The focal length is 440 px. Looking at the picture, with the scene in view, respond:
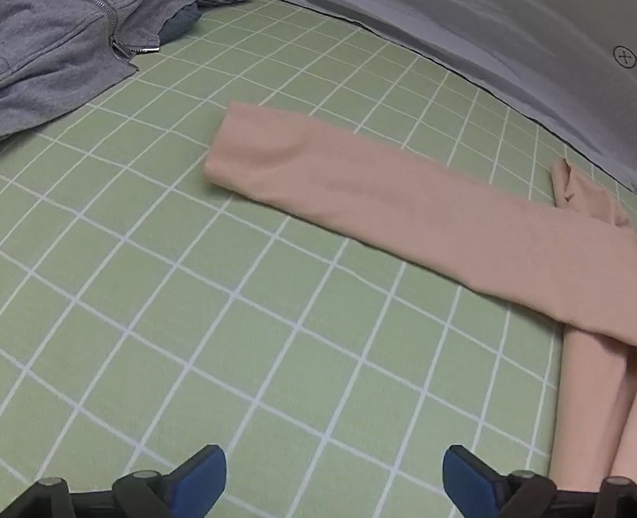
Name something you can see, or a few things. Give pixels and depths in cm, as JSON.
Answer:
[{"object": "bed", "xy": [160, 305], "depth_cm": 22.5}]

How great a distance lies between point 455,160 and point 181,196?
0.223 m

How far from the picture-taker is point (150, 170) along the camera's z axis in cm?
28.1

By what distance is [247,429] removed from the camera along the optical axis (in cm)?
19.6

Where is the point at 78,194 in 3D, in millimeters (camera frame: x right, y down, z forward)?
(-159, -50, 259)

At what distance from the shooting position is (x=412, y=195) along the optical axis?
0.313 meters

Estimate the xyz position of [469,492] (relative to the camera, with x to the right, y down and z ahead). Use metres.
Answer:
(0.041, 0.061, 0.100)

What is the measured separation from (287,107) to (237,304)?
0.190 m

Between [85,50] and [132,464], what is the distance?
1.106 feet

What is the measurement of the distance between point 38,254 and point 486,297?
288 mm

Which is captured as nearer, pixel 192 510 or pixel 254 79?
pixel 192 510

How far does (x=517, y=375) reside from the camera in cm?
24.5

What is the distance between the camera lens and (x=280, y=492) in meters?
0.181

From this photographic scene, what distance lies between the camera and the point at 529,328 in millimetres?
268

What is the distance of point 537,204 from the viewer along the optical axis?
34.5cm

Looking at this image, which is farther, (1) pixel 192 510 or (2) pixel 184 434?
(2) pixel 184 434

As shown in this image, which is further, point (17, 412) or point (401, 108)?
point (401, 108)

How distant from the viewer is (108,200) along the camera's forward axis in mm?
260
